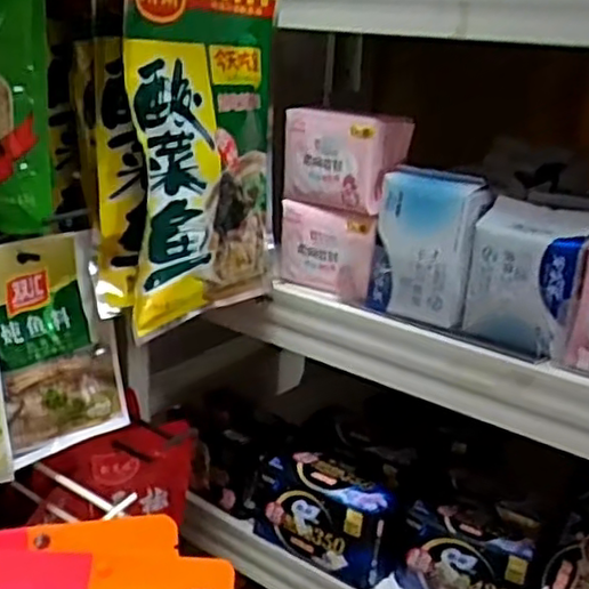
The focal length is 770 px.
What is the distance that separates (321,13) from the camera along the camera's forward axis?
63.0 cm

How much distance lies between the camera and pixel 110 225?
0.572 metres

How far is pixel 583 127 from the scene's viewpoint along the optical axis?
2.898 ft

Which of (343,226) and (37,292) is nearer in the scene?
(37,292)

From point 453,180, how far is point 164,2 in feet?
0.881

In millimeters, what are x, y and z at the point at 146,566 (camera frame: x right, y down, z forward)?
(-72, 132, 368)

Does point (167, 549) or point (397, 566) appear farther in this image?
point (397, 566)

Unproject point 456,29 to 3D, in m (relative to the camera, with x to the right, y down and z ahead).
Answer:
(0.117, -0.193, 0.568)

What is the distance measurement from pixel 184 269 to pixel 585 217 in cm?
31.5

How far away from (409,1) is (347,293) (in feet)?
0.837

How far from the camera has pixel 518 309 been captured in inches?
24.30

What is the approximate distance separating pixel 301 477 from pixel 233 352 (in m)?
0.375

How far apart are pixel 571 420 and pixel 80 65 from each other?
444mm

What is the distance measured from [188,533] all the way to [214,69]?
0.586 m

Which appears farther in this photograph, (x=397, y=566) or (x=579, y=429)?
(x=397, y=566)

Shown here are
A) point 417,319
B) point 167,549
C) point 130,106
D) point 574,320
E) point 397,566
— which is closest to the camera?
point 167,549

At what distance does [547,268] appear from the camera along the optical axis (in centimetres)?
59.5

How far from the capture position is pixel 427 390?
26.38 inches

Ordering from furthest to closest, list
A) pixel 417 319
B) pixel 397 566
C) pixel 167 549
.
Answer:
1. pixel 397 566
2. pixel 417 319
3. pixel 167 549

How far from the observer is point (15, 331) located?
1.833ft

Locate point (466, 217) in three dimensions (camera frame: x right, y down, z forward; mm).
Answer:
(140, -63, 633)

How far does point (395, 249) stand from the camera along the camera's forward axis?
67.6cm

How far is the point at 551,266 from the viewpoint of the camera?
593 millimetres
